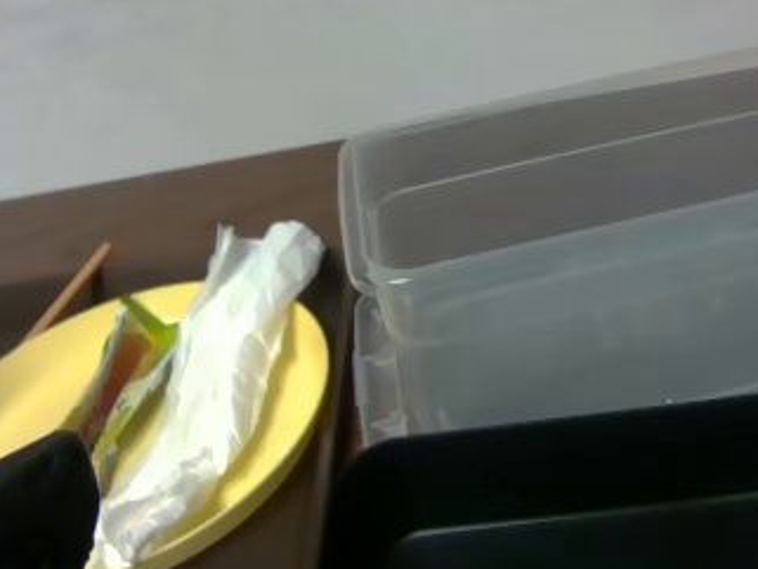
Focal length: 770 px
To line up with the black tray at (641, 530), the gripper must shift right.
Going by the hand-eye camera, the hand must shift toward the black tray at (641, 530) down.
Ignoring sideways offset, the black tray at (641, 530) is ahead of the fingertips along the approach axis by 0.13 metres.
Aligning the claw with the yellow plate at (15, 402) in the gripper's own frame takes 0.22 metres left and 0.16 metres down.
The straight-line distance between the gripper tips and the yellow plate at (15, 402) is 0.35 metres.
